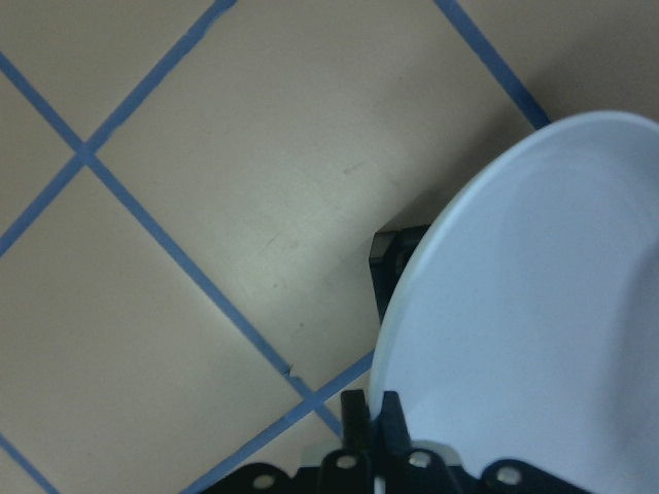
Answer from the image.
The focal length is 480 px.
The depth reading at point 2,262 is 352 mm.
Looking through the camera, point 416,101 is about 292 mm away.
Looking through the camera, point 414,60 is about 287 mm away.
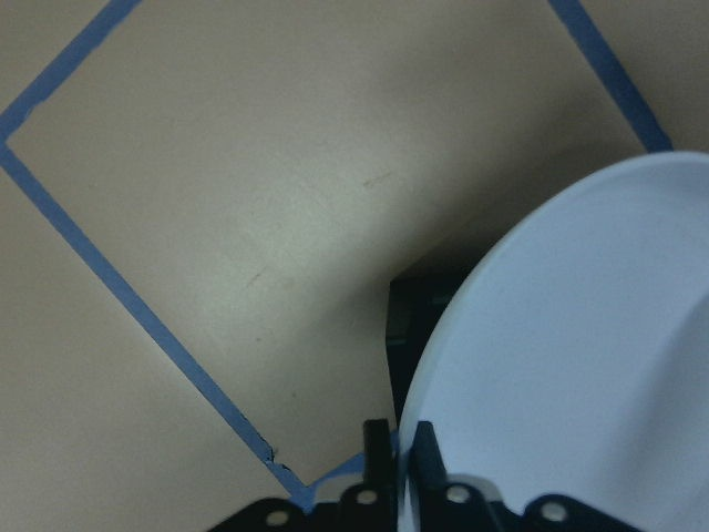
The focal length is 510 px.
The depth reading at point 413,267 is 238 mm.
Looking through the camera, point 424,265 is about 238 mm away.
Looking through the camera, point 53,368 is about 265 mm away.
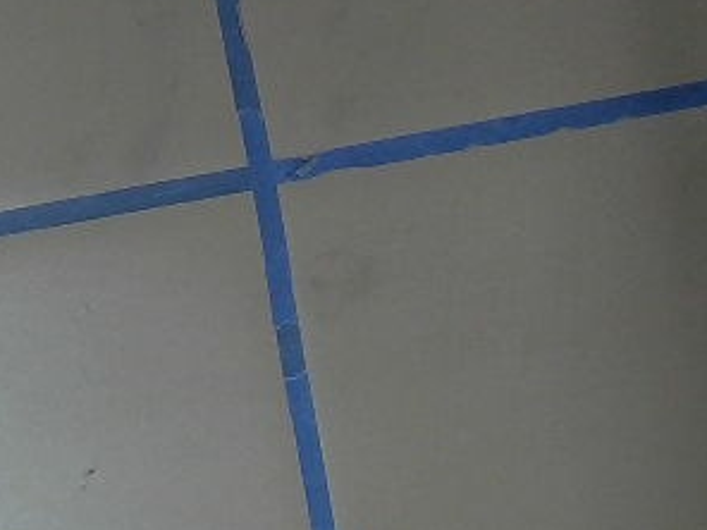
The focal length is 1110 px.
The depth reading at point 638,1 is 463 mm.
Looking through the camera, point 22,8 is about 447 mm away.
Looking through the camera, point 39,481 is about 459 mm away.
